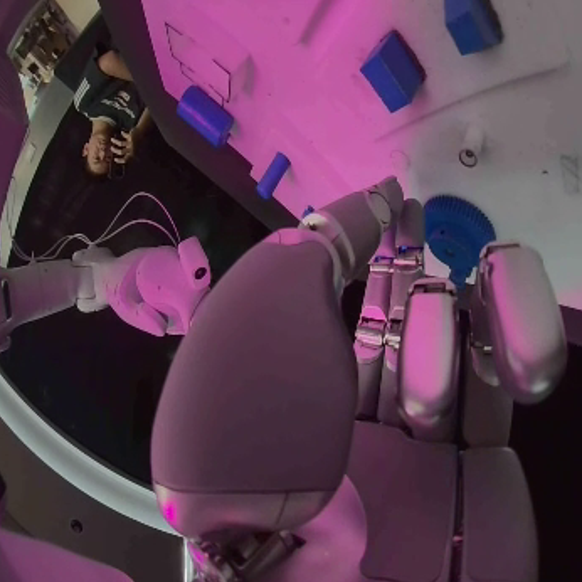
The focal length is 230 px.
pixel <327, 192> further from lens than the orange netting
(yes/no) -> I can't tell, because I don't see any orange netting.
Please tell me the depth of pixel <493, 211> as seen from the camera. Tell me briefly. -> 4.0 inches from the camera.
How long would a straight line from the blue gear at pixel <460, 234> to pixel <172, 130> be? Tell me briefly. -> About 23.9 inches.
